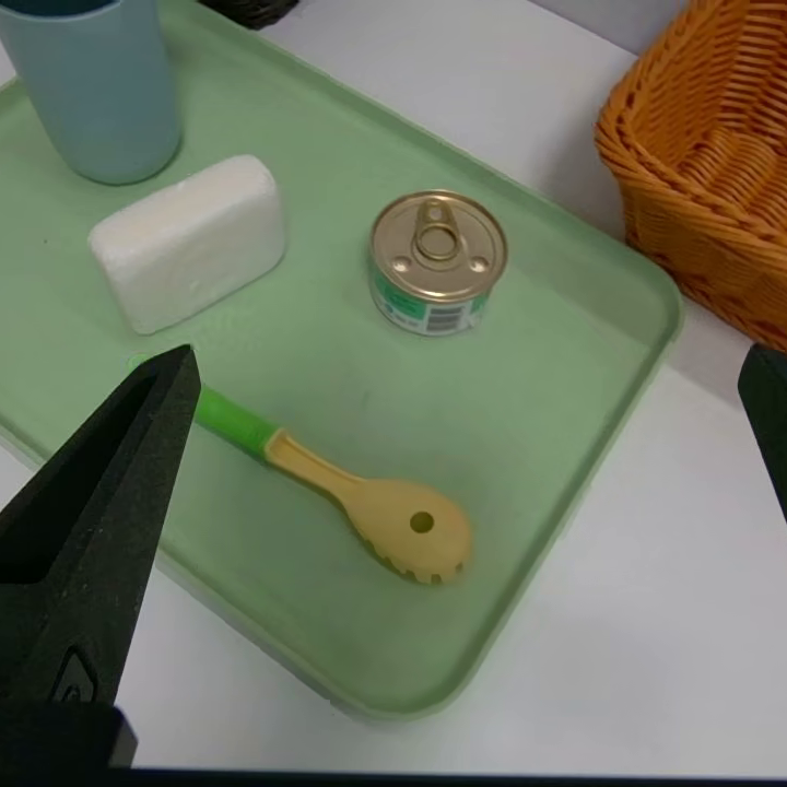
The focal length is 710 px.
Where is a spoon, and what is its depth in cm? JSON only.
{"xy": [407, 520], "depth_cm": 29.3}
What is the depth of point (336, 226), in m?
0.380
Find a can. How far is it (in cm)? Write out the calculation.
Location: (436, 233)
Endpoints: (436, 336), (440, 190)
Apparent size = √((440 − 436)² + (336 − 190)²) = 146 px
True size ≈ 7.3 cm
Depth = focal length × true size / apparent size = 710 × 7.3 / 146 = 35.5 cm
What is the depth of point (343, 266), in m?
0.370
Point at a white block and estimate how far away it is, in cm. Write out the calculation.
Location: (188, 244)
Endpoints: (111, 285), (279, 201)
Apparent size = √((279 − 111)² + (285 − 201)²) = 188 px
True size ≈ 8.3 cm
Depth = focal length × true size / apparent size = 710 × 8.3 / 188 = 31.3 cm
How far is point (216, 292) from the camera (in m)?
0.346
